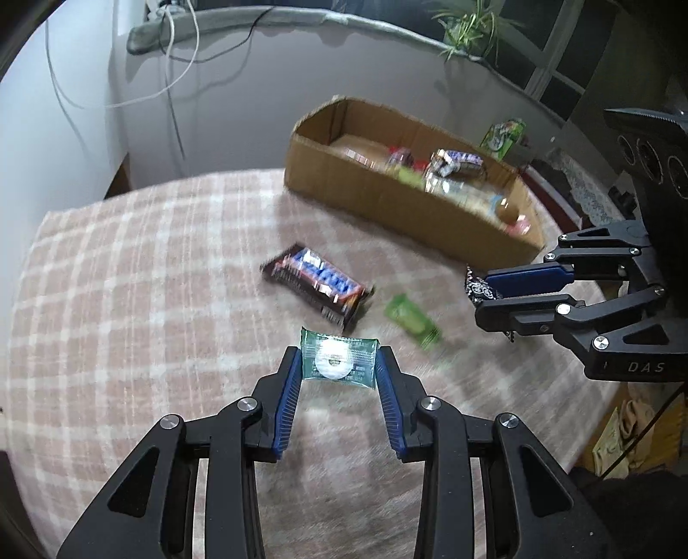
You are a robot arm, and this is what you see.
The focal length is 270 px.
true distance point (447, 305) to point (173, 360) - 0.214 metres
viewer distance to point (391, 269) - 0.220 metres
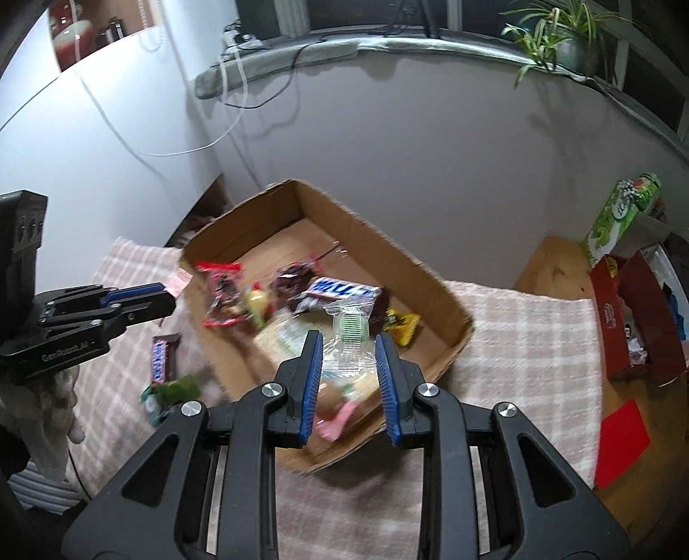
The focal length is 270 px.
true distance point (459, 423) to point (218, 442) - 0.074 metres
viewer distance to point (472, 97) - 0.391 metres
